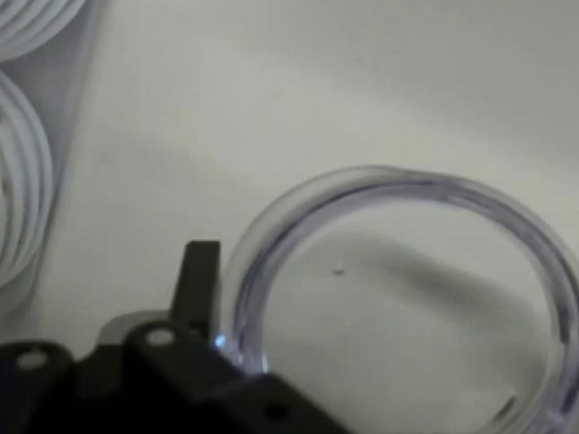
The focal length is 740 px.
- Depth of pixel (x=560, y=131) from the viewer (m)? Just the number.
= 0.203
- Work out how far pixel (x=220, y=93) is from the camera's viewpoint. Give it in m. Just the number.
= 0.221
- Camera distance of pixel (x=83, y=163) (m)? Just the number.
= 0.239
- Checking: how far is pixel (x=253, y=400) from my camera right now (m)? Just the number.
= 0.095
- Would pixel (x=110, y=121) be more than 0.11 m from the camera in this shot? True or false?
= true
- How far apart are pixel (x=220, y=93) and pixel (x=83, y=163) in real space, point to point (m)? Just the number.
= 0.053
